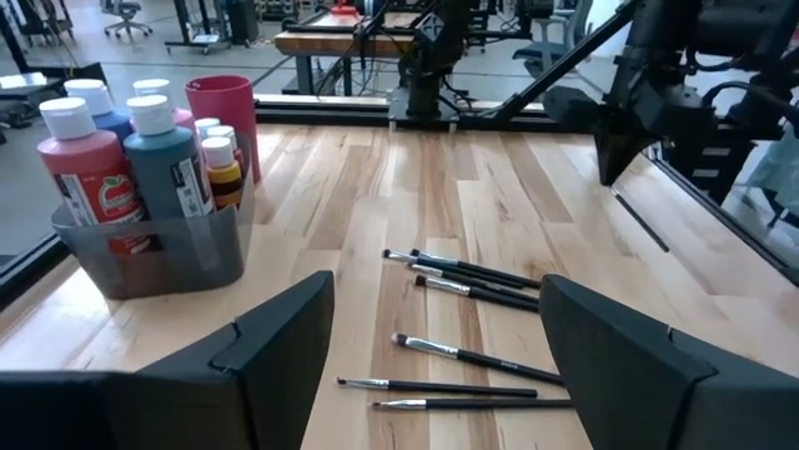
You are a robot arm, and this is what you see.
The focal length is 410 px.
If a vertical line through the gripper splits the frame and I delete the piece lacking the dark handle located at 487,361, is it the right or left piece that gets deleted?
Left.

If the robot exchanged the positions of the red cup located at 220,94 and the dark handle located at 487,361, would the red cup located at 220,94 appear on the left or right of the dark handle located at 487,361?
Right.

If a portrait-mode effect kept the foreground crisp and blurred the background, which of the red cup located at 220,94 or the dark handle located at 487,361 would end up sharper?
The dark handle.

If the arm drove the camera straight at either of the dark handle located at 487,361 or the red cup located at 220,94 at the same speed, which would leave less time to stop before impact?
The dark handle.

